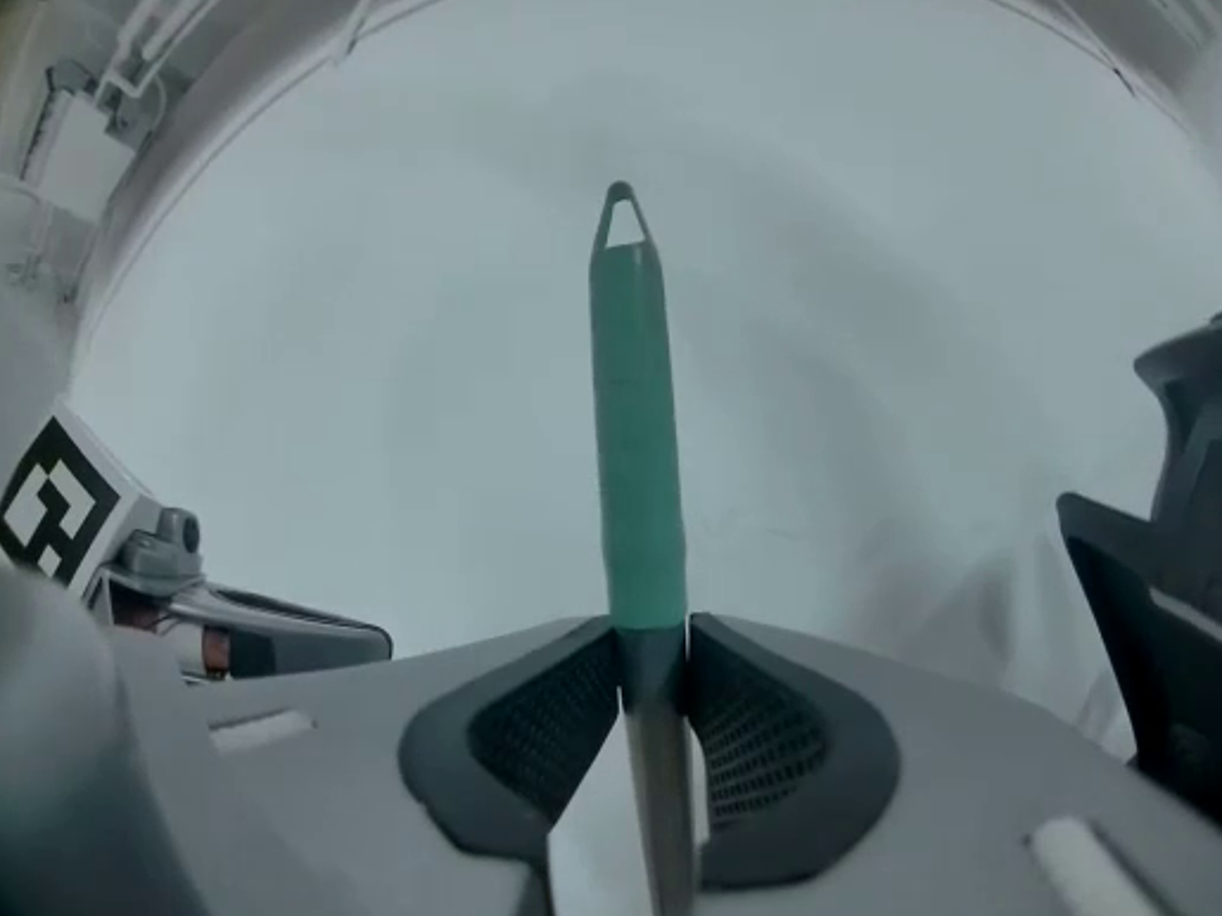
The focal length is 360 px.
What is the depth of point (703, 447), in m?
0.364
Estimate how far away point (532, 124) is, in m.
0.385
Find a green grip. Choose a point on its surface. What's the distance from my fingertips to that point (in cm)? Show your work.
Where the fingertips would meet: pixel (638, 616), depth: about 10.7 cm
Green grip: pixel (639, 437), depth: about 9.7 cm
Ahead = object depth - fingertip depth = 9.7 - 10.7 = -1.0 cm
Right of the fingertips: about 0.1 cm
Down from the fingertips: about -5.6 cm
Straight-line distance = sqrt(ahead^2 + right^2 + down^2) = sqrt((-1.0)^2 + 0.1^2 + (-5.6)^2) = 5.7 cm
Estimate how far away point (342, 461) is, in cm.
39.5
